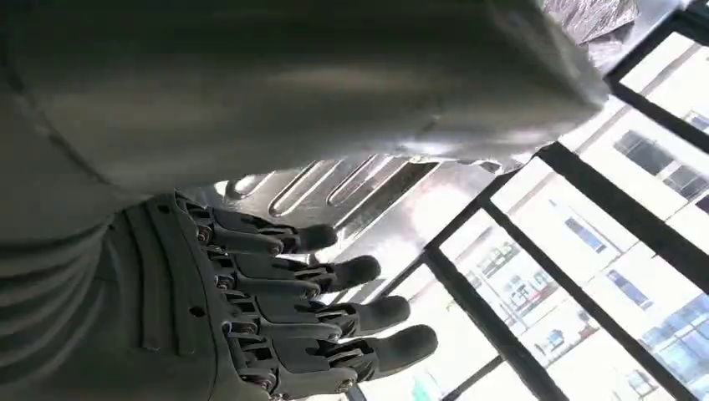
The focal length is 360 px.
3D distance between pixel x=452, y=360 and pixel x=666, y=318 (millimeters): 1651
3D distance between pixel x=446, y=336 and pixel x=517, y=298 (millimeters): 747
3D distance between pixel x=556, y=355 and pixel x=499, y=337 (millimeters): 438
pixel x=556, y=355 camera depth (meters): 2.89
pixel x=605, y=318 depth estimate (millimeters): 2750
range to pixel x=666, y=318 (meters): 2.56
